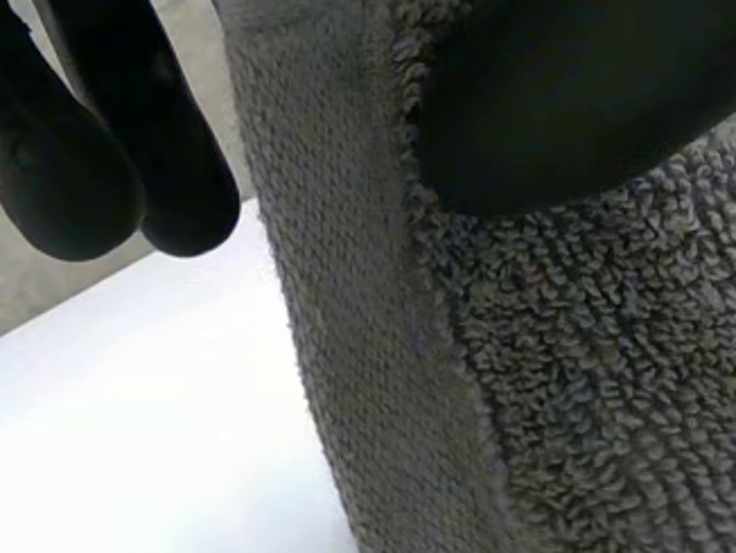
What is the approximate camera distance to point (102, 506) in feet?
1.202

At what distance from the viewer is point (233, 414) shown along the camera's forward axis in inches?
15.48

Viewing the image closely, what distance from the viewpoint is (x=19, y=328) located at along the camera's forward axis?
0.588 m

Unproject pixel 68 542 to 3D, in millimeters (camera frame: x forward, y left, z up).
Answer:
(353, 120, -107)

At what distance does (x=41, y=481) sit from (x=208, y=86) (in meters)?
0.303

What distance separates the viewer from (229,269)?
0.535 meters

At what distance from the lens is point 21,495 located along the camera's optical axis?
398 millimetres

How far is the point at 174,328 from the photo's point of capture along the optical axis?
1.621 ft

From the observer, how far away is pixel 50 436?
43.7 centimetres

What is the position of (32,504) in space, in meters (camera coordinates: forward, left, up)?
(0.388, 0.149, -0.101)

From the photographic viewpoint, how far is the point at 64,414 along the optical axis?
451 mm

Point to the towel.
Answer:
(691, 457)
